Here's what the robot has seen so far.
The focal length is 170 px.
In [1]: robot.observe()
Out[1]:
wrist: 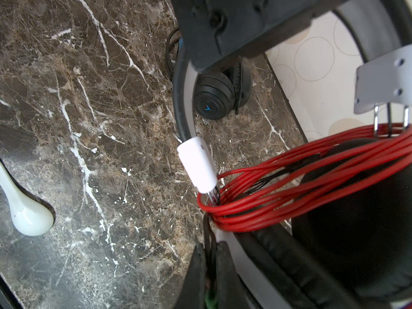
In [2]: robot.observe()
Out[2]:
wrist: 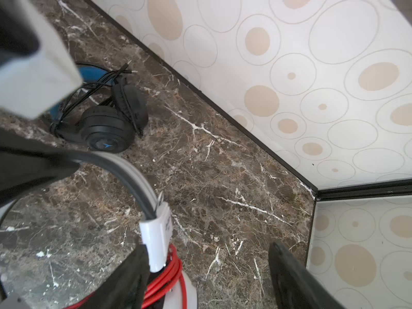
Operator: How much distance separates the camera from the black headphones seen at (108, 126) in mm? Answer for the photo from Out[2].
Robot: 323 mm
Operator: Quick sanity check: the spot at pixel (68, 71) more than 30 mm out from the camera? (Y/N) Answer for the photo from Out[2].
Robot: Y
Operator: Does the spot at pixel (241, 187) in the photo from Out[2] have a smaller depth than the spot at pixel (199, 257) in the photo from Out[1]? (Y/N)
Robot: N
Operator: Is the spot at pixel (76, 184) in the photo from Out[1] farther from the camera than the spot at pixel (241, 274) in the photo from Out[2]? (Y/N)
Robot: N
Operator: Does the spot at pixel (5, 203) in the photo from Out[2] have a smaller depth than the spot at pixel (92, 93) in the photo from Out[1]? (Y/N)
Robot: Y
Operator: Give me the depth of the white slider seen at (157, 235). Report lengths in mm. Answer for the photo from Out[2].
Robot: 124 mm
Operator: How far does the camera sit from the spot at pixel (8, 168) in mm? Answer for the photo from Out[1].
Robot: 294 mm
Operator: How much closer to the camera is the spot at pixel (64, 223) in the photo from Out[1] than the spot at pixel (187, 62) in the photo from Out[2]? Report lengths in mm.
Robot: 211 mm
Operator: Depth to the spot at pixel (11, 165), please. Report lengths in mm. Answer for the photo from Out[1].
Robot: 296 mm
